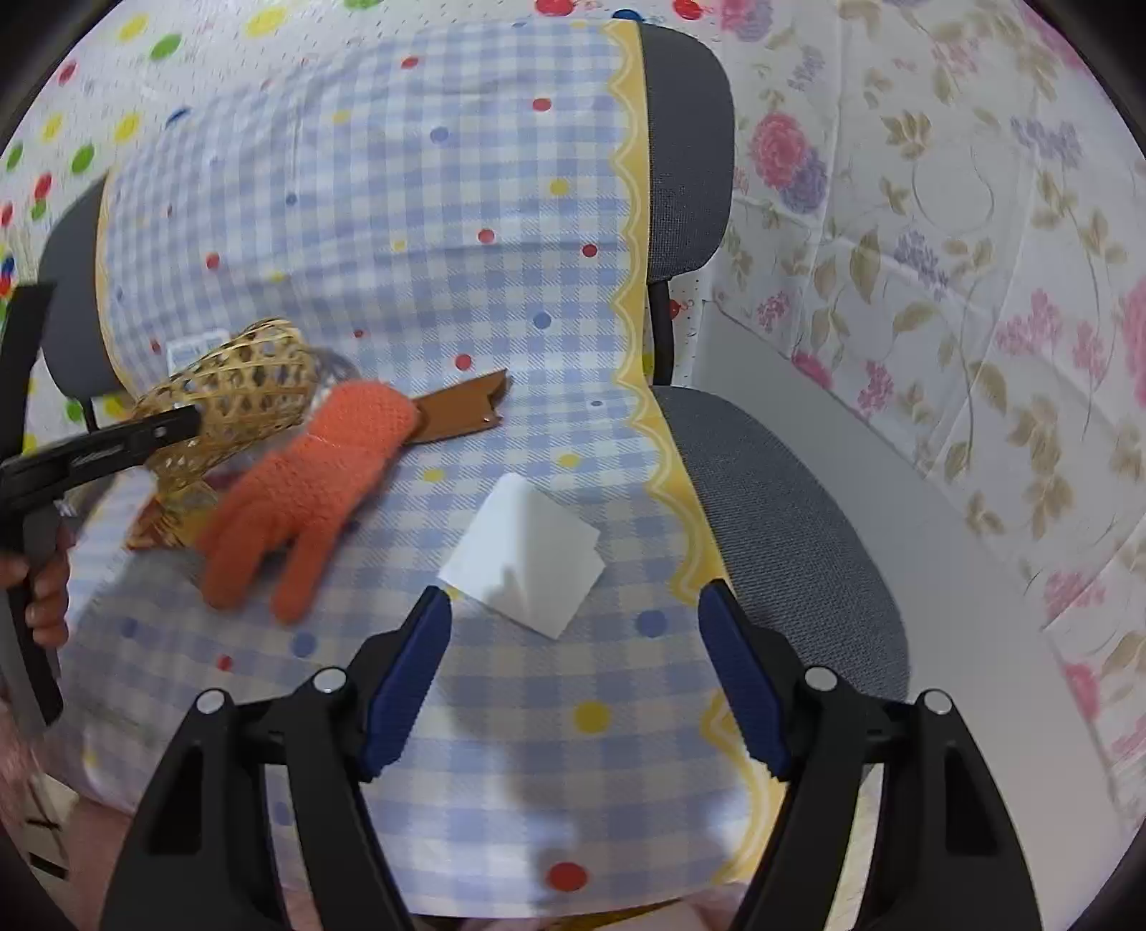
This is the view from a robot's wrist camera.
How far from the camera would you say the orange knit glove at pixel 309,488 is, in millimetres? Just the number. 219
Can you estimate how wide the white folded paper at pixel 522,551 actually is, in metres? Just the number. 0.066
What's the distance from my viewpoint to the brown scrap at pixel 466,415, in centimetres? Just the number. 31.9
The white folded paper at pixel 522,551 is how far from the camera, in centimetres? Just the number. 20.4
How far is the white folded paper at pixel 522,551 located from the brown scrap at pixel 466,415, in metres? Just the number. 0.151
